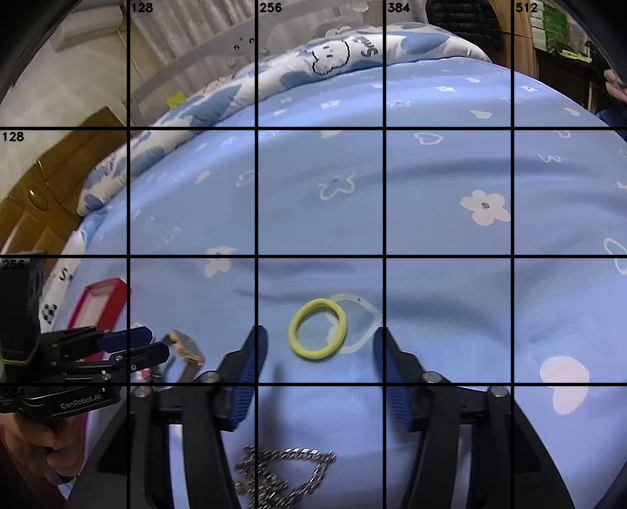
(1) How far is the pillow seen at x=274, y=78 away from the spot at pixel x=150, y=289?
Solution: 78.6cm
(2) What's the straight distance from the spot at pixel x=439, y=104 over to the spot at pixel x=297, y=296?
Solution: 39.0cm
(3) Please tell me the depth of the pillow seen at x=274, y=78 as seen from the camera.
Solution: 63.5cm
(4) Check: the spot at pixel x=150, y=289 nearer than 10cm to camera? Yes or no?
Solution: no
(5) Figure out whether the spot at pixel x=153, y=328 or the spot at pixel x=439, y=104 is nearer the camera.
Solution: the spot at pixel x=153, y=328
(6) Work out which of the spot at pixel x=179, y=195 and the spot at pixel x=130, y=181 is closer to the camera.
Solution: the spot at pixel x=179, y=195
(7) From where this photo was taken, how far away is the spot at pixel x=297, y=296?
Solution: 17.0cm
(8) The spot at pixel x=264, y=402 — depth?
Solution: 12.9cm
